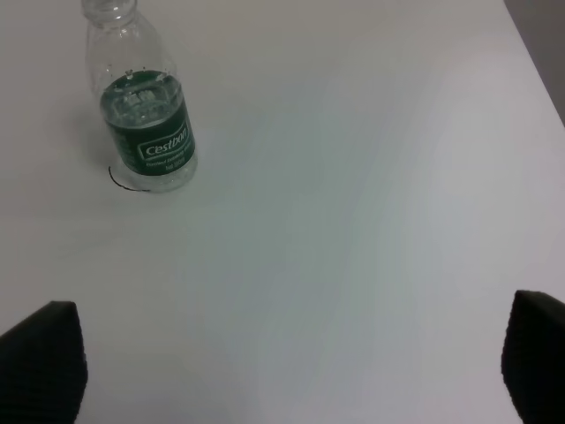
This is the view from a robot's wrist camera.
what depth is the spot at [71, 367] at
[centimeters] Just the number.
11

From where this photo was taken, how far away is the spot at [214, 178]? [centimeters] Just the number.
45

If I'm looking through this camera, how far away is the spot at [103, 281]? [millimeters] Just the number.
390

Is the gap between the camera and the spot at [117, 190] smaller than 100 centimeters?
Yes.

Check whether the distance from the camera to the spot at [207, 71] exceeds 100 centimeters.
No.

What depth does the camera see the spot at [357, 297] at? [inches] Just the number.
15

